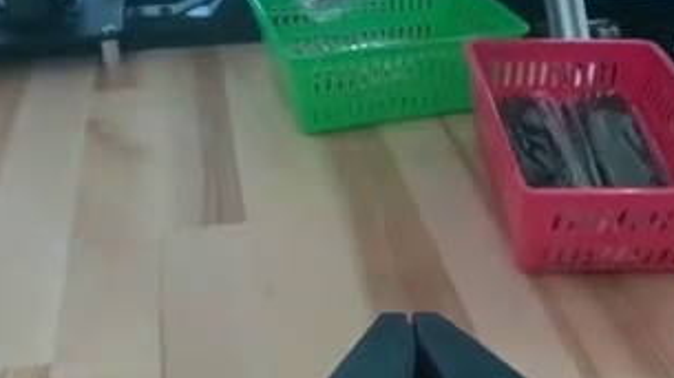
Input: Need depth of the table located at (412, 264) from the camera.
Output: I'd say 34.5 cm.
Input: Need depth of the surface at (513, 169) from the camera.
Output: I'd say 32.0 cm.
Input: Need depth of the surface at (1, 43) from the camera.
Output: I'd say 49.5 cm.
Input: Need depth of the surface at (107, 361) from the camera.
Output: I'd say 29.5 cm.
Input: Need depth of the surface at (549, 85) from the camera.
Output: I'd say 42.6 cm.
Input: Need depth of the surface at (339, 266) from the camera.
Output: I'd say 34.3 cm.
